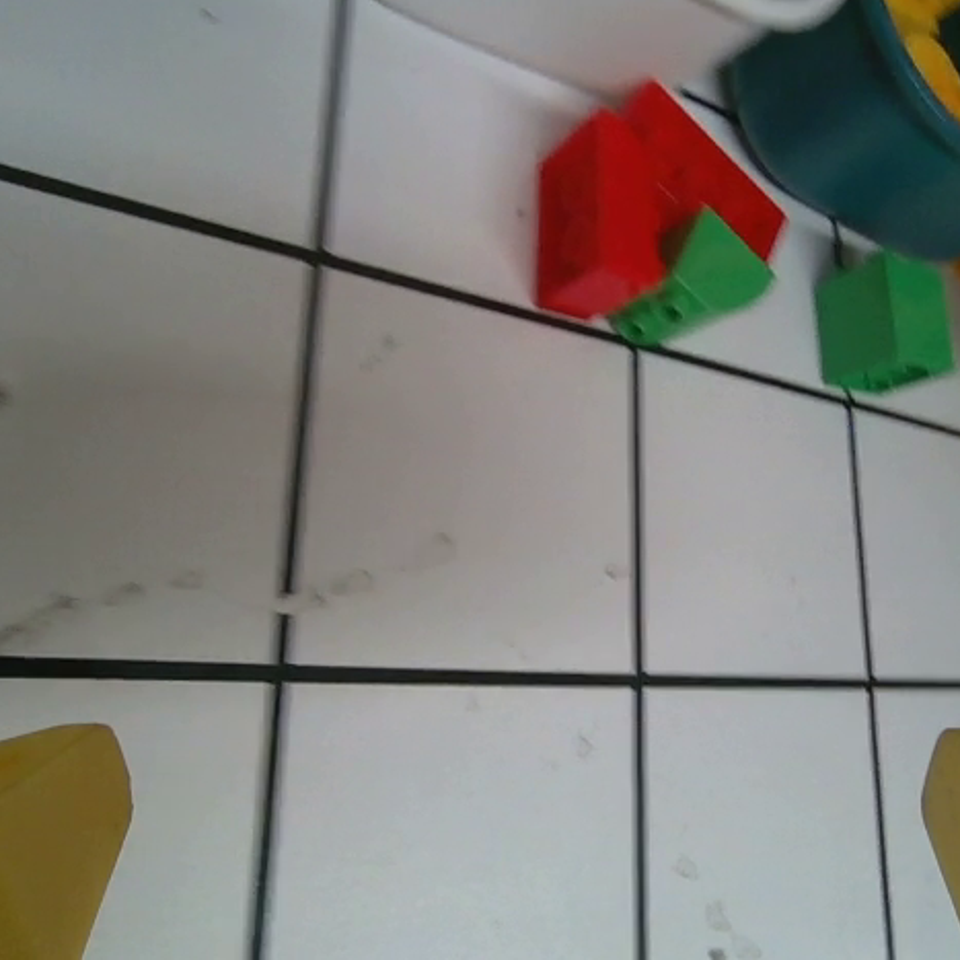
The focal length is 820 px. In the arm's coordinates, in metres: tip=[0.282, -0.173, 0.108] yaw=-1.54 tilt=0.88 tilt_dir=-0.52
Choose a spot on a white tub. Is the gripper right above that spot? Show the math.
White tub: at (683, 15)
Where the gripper would land: (280, 728)
Gap right in the picture ≈ 0.079 m
Gap up in the picture ≈ 0.181 m
Picture right, in the arm's axes = (cos(yaw), sin(yaw)) = (cos(-1.54), sin(-1.54)) = (0.031, -1.000)
Picture up, in the arm's axes = (-sin(yaw), cos(yaw)) = (1.000, 0.031)
Move = gap right × picture right + gap up × picture up = 0.079 × (0.031, -1.000) + 0.181 × (1.000, 0.031) = (0.183, -0.073) m
Target = tip + move = (0.282, -0.173) + (0.183, -0.073) = (0.465, -0.246) m
Distance to move = √(0.183² + (-0.073)²) = 0.197 m
Lined up (within 0.02 m)? 0.197 ≥ 0.02, so no
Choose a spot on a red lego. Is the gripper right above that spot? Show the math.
Red lego: at (642, 196)
Where the gripper would land: (280, 728)
Gap right in the picture ≈ 0.077 m
Gap up in the picture ≈ 0.137 m
Picture right, in the arm's axes = (cos(yaw), sin(yaw)) = (cos(-1.54), sin(-1.54)) = (0.031, -1.000)
Picture up, in the arm's axes = (-sin(yaw), cos(yaw)) = (1.000, 0.031)
Move = gap right × picture right + gap up × picture up = 0.077 × (0.031, -1.000) + 0.137 × (1.000, 0.031) = (0.139, -0.073) m
Target = tip + move = (0.282, -0.173) + (0.139, -0.073) = (0.421, -0.246) m
Distance to move = √(0.139² + (-0.073)²) = 0.157 m
Lined up (within 0.02 m)? 0.157 ≥ 0.02, so no
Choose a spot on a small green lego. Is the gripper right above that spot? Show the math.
Small green lego: at (695, 282)
Where the gripper would land: (280, 728)
Gap right in the picture ≈ 0.096 m
Gap up in the picture ≈ 0.116 m
Picture right, in the arm's axes = (cos(yaw), sin(yaw)) = (cos(-1.54), sin(-1.54)) = (0.031, -1.000)
Picture up, in the arm's axes = (-sin(yaw), cos(yaw)) = (1.000, 0.031)
Move = gap right × picture right + gap up × picture up = 0.096 × (0.031, -1.000) + 0.116 × (1.000, 0.031) = (0.119, -0.092) m
Target = tip + move = (0.282, -0.173) + (0.119, -0.092) = (0.401, -0.265) m
Distance to move = √(0.119² + (-0.092)²) = 0.150 m
Lined up (within 0.02 m)? 0.150 ≥ 0.02, so no
